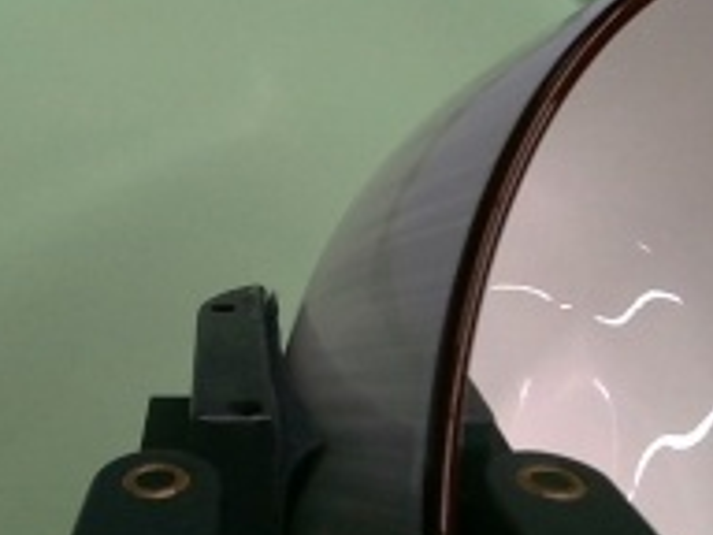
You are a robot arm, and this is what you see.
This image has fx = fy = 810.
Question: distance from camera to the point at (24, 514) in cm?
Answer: That's 17.6 centimeters.

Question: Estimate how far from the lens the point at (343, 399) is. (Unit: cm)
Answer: I'd estimate 8.5 centimeters.

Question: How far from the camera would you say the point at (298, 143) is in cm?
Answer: Close to 26.3 centimeters.

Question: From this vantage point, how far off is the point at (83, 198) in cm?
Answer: Roughly 21.6 centimeters.

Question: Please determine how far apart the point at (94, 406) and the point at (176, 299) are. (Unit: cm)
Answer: I get 3.9 centimeters.

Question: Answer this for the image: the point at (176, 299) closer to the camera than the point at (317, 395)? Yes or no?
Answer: No.

